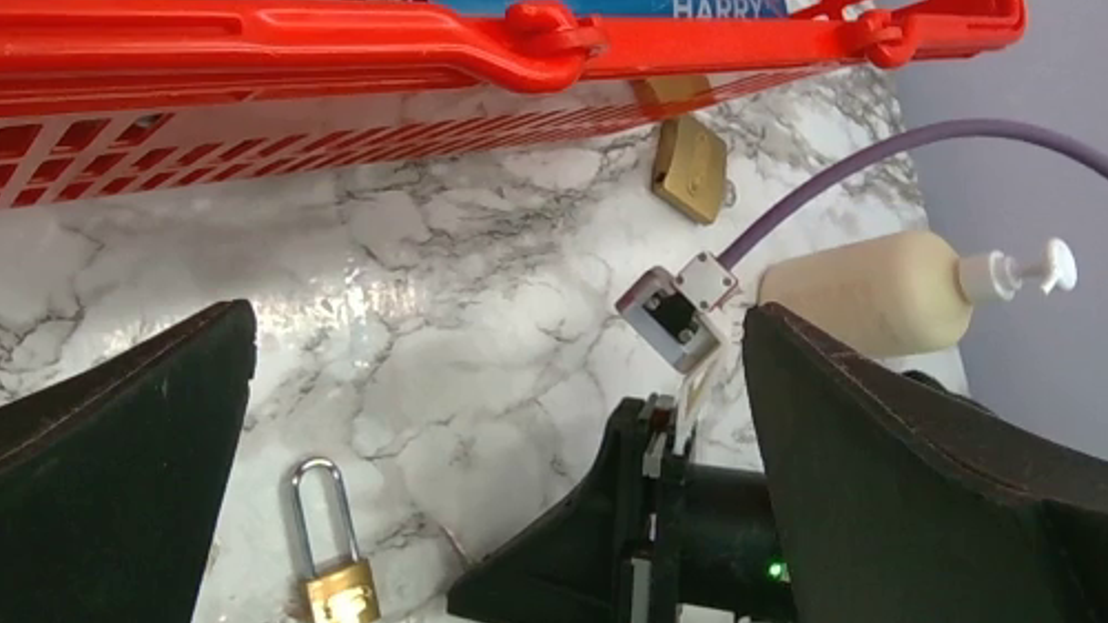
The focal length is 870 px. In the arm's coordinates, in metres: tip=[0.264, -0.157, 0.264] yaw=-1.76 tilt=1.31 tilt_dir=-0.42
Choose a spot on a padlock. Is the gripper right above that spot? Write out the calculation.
Padlock: at (342, 599)
Where the gripper would land: (105, 433)
Error right in the picture ≈ 0.101 m
Error up in the picture ≈ -0.063 m
Picture right, in the arm's axes = (cos(yaw), sin(yaw)) = (cos(-1.76), sin(-1.76)) = (-0.188, -0.982)
Picture up, in the arm's axes = (-sin(yaw), cos(yaw)) = (0.982, -0.188)
Move = error right × picture right + error up × picture up = 0.101 × (-0.188, -0.982) + (-0.063) × (0.982, -0.188) = (-0.081, -0.087) m
New position = tip + move = (0.264, -0.157) + (-0.081, -0.087) = (0.183, -0.244) m
Length of the move = √((-0.081)² + (-0.087)²) = 0.119 m
Lined up (within 0.02 m)? 0.119 ≥ 0.02, so no
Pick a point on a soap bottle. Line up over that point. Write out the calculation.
Soap bottle: at (898, 293)
Where the gripper would land: (105, 433)
Error right in the picture ≈ 0.403 m
Error up in the picture ≈ 0.097 m
Picture right, in the arm's axes = (cos(yaw), sin(yaw)) = (cos(-1.76), sin(-1.76)) = (-0.188, -0.982)
Picture up, in the arm's axes = (-sin(yaw), cos(yaw)) = (0.982, -0.188)
Move = error right × picture right + error up × picture up = 0.403 × (-0.188, -0.982) + 0.097 × (0.982, -0.188) = (0.019, -0.414) m
New position = tip + move = (0.264, -0.157) + (0.019, -0.414) = (0.283, -0.571) m
Length of the move = √(0.019² + (-0.414)²) = 0.414 m
Lined up before moving (within 0.02 m)? 0.414 ≥ 0.02, so no
